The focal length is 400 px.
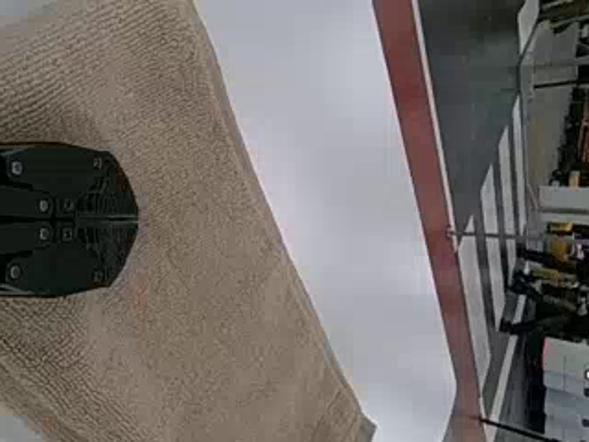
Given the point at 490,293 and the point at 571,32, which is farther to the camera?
the point at 571,32

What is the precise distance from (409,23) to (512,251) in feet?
14.833

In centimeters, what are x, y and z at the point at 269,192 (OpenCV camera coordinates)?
(-2.0, -2.2, 30.9)

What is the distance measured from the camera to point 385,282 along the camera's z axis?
0.482 meters

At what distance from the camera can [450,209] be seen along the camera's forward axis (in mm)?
3486

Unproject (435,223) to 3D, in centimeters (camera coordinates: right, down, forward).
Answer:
(109.1, 2.1, 317.5)

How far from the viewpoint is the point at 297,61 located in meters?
0.323

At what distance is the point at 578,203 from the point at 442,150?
494.9cm

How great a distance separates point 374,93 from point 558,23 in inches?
340.41

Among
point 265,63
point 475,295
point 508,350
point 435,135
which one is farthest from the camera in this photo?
point 508,350

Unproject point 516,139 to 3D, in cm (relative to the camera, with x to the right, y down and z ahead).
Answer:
(311.4, -115.7, 577.3)

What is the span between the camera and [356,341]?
0.433m

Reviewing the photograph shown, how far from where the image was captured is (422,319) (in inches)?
23.23

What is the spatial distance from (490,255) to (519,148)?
7.013ft

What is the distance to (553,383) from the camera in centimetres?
730.6

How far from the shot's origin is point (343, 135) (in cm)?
38.7

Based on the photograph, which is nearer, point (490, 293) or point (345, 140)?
point (345, 140)

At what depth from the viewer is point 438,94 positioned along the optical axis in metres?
3.099

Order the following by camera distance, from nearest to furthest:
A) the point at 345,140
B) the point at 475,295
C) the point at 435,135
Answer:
the point at 345,140
the point at 435,135
the point at 475,295

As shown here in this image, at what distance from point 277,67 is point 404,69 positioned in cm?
247.5

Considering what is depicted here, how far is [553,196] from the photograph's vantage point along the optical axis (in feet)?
22.817

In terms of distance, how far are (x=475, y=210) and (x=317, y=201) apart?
424.6cm

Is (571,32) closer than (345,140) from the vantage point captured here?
No
